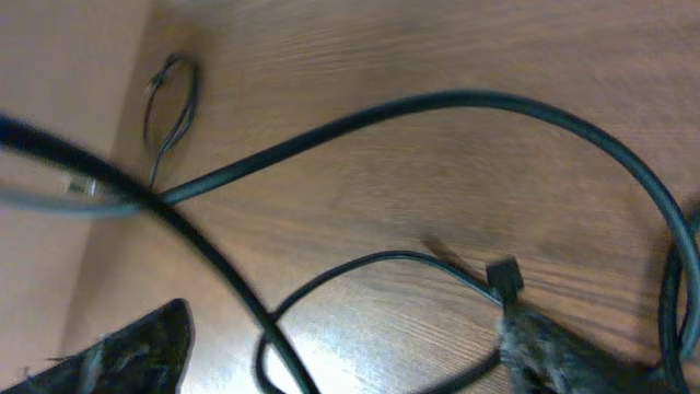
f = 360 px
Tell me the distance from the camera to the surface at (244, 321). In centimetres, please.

The depth is 33 centimeters.

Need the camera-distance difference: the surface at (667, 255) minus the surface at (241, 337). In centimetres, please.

Looks like -18 centimeters.

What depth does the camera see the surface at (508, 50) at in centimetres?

About 22 centimeters from the camera.

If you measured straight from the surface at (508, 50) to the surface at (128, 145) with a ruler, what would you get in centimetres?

They're about 65 centimeters apart.

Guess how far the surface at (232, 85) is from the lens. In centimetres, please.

43 centimeters, roughly.

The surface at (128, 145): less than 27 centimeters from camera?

no

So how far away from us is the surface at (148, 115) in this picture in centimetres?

60 centimeters from the camera.

